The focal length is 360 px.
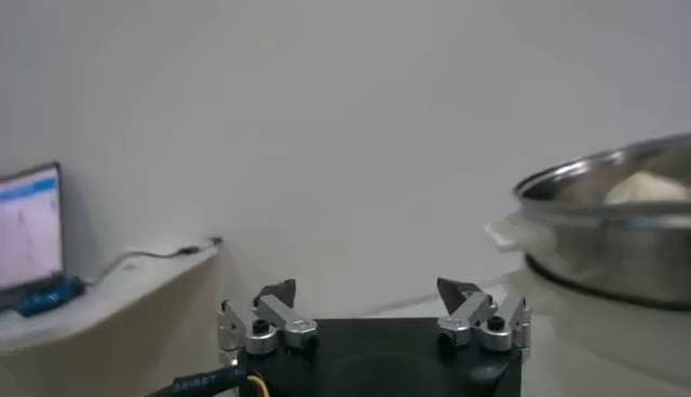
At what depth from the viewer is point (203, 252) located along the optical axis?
2.100 ft

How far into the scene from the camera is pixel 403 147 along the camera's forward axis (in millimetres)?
647

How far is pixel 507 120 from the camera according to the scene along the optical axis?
621 mm

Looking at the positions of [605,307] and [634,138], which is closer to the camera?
[605,307]

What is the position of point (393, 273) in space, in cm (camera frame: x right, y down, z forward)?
(8.6, 13.7, 68.2)

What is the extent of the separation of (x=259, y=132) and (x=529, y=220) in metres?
0.504

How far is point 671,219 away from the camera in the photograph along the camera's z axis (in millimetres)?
210

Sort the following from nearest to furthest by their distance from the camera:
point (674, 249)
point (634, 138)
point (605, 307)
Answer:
1. point (674, 249)
2. point (605, 307)
3. point (634, 138)

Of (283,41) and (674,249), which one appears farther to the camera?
(283,41)

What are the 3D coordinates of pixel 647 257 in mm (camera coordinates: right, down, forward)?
(191, 35, 225)

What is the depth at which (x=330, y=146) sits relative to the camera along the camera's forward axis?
0.659 meters

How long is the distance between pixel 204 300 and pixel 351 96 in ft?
1.643

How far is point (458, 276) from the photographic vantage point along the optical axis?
0.670m

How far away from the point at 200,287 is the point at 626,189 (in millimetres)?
717

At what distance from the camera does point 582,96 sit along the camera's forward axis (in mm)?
603

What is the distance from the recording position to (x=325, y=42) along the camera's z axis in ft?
2.076

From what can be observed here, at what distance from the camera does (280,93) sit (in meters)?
0.653

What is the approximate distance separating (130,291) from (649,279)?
1.793 ft

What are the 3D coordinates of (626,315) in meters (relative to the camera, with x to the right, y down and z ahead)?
(0.195, 0.080, 0.247)

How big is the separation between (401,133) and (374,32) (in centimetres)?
18.2

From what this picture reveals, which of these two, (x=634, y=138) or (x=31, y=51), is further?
(x=31, y=51)

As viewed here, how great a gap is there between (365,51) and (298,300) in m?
0.488

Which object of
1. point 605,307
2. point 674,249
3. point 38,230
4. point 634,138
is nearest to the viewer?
point 674,249
